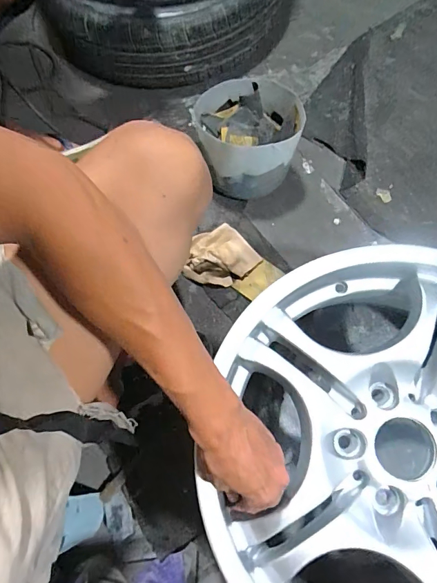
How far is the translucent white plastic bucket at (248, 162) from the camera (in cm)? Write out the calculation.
Edges: (248, 77), (248, 200)
Real size: about 21.5 cm
Size in pixels = 200 - 77 = 123 px
Focal length: about 390 px
Distance = focal length * real size / size in pixels = 390 * 21.5 / 123 = 68.2 cm
